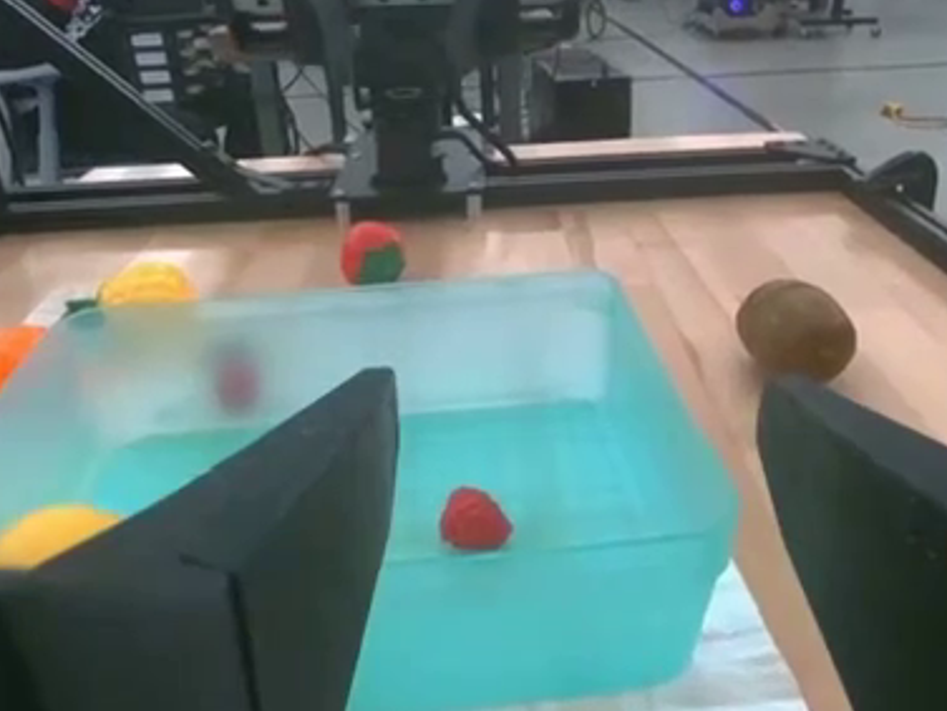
> you're the gripper. is the red berry @ <477, 528> less than 0.4 meters from your fingertips?
yes
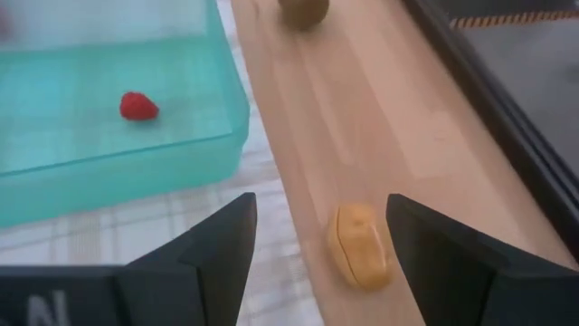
> you're the gripper. is the brown kiwi @ <310, 14> less than 0.1 meters from your fingertips?
no
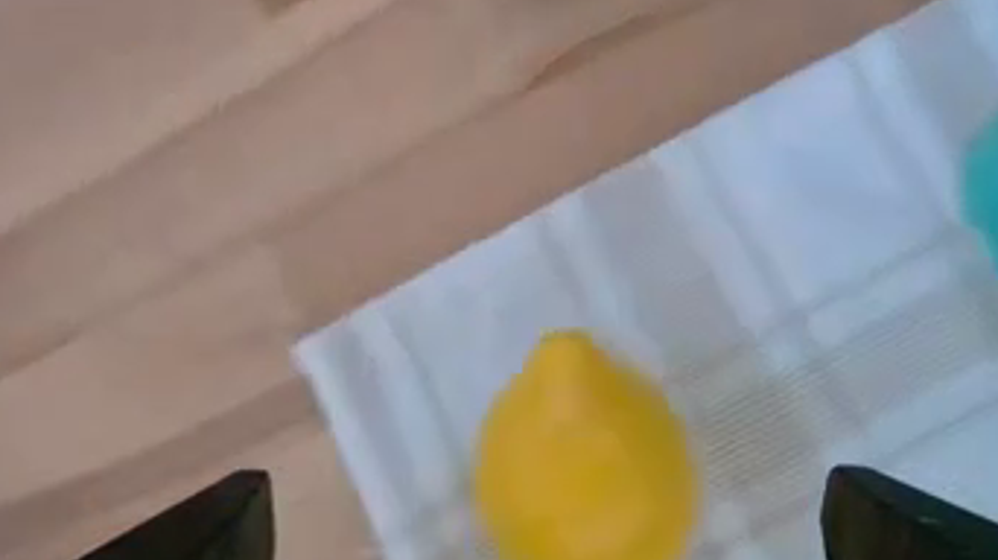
> you're the gripper. is the round yellow toy lemon less than 0.1 meters from your fingertips?
yes
